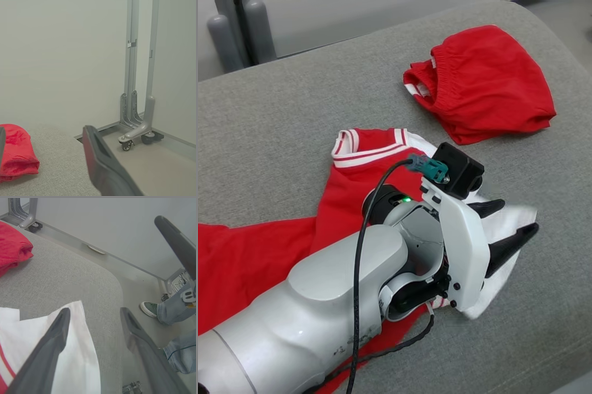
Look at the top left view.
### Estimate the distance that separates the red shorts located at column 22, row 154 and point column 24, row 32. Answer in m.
Roughly 0.555 m.

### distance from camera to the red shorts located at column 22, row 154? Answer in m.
Roughly 0.294 m.

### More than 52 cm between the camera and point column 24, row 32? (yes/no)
Yes.

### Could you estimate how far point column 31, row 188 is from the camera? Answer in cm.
Roughly 28.6 cm.

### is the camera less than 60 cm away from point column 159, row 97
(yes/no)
No.

